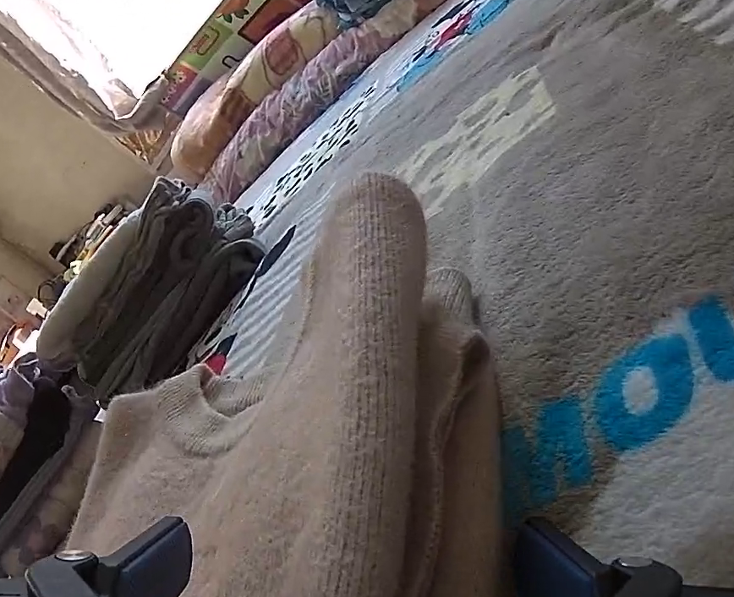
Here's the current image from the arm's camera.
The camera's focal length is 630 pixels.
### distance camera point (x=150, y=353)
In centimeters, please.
Point (x=150, y=353) sits about 64.9 centimeters away.

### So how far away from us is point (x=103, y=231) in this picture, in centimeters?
Approximately 188.8 centimeters.

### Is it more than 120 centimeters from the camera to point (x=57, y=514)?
nope

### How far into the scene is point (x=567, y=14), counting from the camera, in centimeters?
It's 39.9 centimeters away.

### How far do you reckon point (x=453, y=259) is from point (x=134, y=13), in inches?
Roughly 75.3 inches.

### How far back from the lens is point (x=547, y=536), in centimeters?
About 10.6 centimeters.

